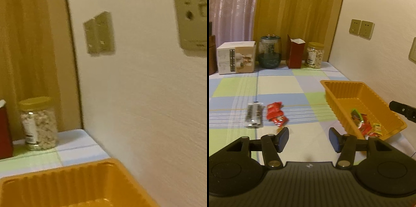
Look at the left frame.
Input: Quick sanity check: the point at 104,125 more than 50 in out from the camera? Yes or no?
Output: no
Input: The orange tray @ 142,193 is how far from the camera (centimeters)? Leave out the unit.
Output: 31.1
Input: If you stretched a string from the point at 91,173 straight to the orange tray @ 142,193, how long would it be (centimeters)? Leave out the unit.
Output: 11.9
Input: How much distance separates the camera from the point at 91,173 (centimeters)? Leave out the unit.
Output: 40.4
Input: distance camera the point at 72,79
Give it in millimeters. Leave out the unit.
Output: 782
